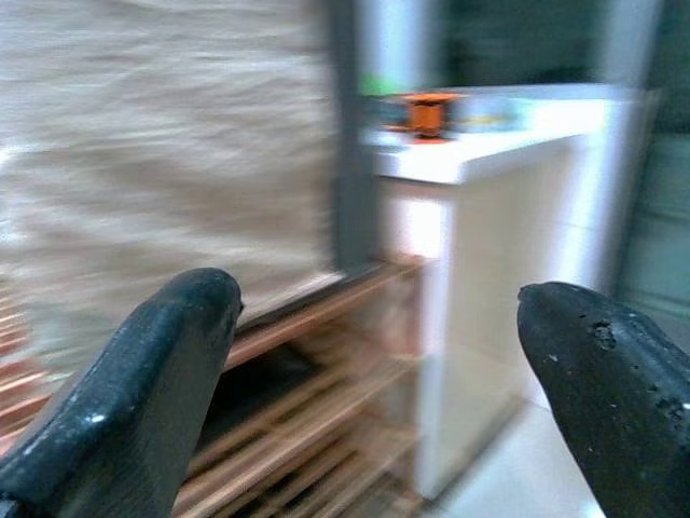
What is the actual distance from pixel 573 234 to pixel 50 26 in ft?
3.33

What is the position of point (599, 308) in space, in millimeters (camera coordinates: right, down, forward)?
(44, 9, 75)

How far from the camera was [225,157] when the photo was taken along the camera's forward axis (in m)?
0.42

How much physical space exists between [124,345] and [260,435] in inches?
22.59

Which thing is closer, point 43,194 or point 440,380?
point 43,194

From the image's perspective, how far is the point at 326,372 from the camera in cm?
70.3

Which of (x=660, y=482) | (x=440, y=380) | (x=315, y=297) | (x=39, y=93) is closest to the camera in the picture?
(x=660, y=482)

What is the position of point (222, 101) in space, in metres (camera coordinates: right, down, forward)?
(-0.116, -0.144, 0.410)

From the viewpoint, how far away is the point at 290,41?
17.61 inches

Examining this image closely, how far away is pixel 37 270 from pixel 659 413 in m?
0.42

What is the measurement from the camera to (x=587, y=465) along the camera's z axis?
76mm

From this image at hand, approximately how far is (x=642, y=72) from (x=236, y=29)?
2.899 feet

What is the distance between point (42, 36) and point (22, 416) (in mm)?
306

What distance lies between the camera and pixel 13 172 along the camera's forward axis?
1.076 ft

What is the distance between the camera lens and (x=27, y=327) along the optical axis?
0.36 meters

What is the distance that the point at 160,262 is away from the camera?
40.7 cm

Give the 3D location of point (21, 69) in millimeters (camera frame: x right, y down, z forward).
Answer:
(-236, -134, 315)

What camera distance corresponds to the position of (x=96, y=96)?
344 millimetres

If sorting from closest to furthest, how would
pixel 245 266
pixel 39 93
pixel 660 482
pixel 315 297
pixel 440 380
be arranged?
1. pixel 660 482
2. pixel 39 93
3. pixel 245 266
4. pixel 315 297
5. pixel 440 380

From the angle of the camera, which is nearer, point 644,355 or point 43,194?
point 644,355

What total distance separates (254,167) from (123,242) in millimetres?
145

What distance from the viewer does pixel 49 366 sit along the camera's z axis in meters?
0.38

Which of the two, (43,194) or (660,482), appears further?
(43,194)
